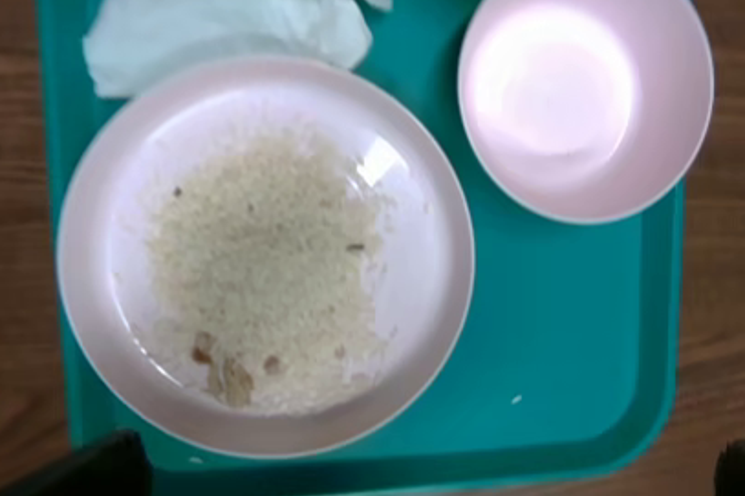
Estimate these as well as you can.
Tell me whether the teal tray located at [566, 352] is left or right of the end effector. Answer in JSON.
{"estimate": "right"}
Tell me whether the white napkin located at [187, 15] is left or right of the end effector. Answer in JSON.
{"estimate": "left"}
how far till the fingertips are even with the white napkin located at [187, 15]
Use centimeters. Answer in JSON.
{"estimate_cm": 21.1}
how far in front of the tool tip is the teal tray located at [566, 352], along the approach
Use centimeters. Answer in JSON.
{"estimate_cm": 19.7}
